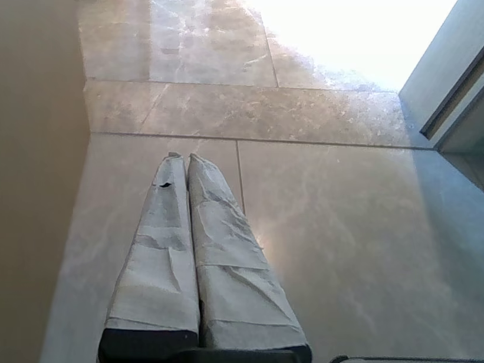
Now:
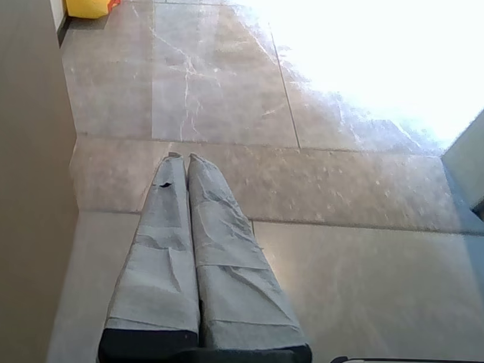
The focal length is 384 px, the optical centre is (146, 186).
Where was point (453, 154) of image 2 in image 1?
[406, 90]
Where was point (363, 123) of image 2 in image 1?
[334, 69]
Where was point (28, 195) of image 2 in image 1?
[57, 87]
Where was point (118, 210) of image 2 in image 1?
[123, 133]
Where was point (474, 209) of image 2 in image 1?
[421, 131]
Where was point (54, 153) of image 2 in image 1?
[73, 69]
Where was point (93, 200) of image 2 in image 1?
[102, 126]
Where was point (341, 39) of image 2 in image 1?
[318, 5]
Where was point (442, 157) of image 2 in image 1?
[399, 93]
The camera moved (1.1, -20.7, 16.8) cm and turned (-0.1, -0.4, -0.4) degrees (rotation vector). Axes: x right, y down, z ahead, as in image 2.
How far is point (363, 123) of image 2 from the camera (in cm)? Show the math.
In image 1: (334, 69)
Lens distortion: small
Without the rotation = (334, 69) rotated by (0.1, 0.4, 0.4) degrees = (338, 69)
Parallax in y = 69 - 123 = -54 px
Pixels from centre = 69 - 186 = -117 px
Depth = (focal length * move down - pixels from centre * move ahead) / parallax = (384 * (-20.7) - (-117) * 16.8) / (-54) = (-7948.8 - (-1965.6)) / (-54) = -5983.2 / (-54) = 110.8 cm
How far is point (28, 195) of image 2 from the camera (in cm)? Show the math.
In image 1: (57, 87)
Lens distortion: small
Without the rotation = (57, 87) rotated by (0.1, 0.4, 0.4) degrees = (60, 86)
Parallax in y = 86 - 195 = -109 px
Pixels from centre = 86 - 186 = -100 px
Depth = (focal length * move down - pixels from centre * move ahead) / parallax = (384 * (-20.7) - (-100) * 16.8) / (-109) = (-7948.8 - (-1680)) / (-109) = -6268.8 / (-109) = 57.5 cm
